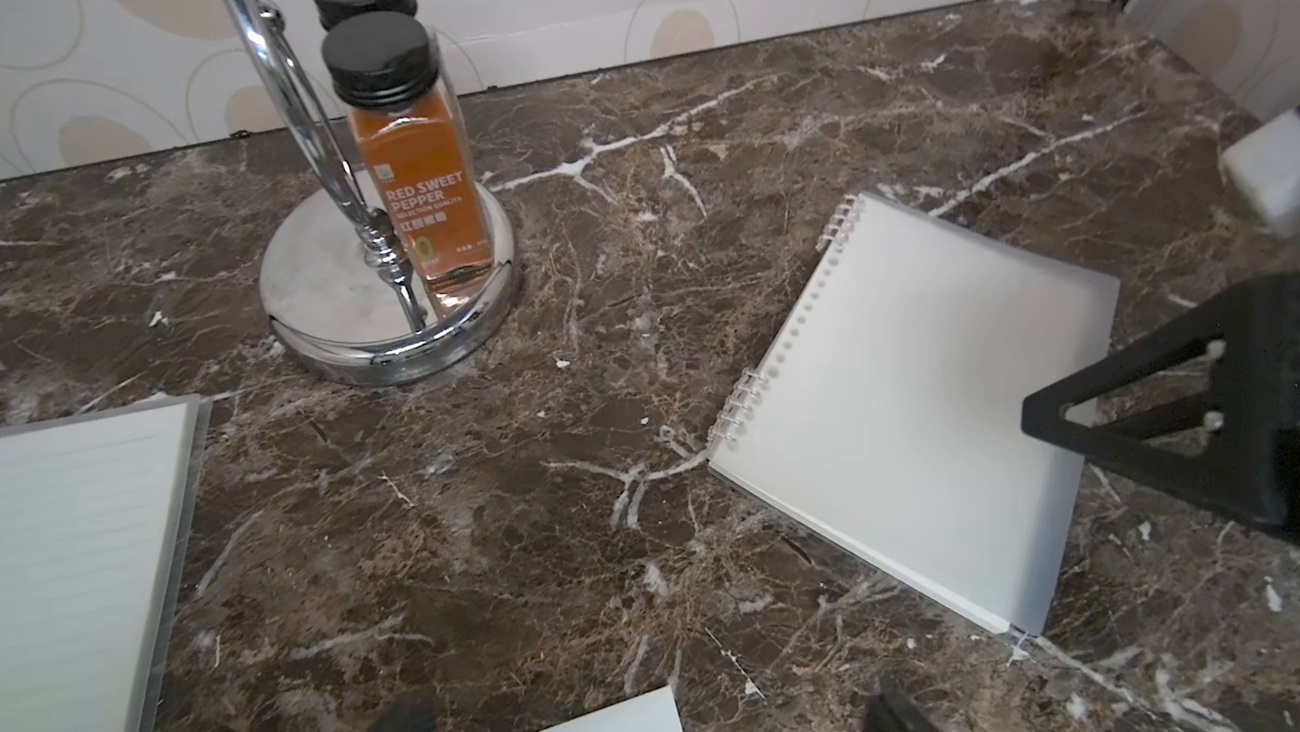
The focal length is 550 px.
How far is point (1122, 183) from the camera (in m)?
0.37
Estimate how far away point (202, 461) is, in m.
0.28
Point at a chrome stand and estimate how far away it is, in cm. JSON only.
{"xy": [346, 300], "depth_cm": 29.5}
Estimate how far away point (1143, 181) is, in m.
0.37
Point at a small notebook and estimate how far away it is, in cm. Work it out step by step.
Position in the image: (868, 429)
Opposite edges: (765, 356), (1082, 464)
Size in pixels = sqrt((1082 - 765)^2 + (464 - 356)^2) = 335 px
Actual size: about 16.6 cm
Depth = focal length * actual size / size in pixels = 550 * 16.6 / 335 = 27.3 cm
